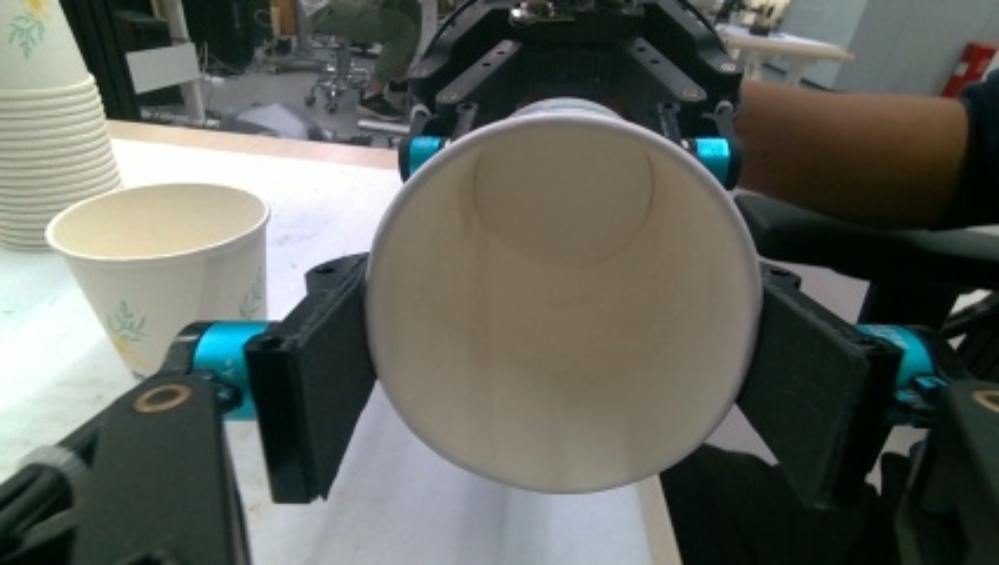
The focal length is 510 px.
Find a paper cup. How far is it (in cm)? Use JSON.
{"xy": [564, 290], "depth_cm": 14.3}
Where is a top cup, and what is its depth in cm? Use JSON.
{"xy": [43, 64], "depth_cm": 27.6}
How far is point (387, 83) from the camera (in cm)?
280.5
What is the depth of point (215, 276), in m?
0.187
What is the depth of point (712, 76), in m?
0.164
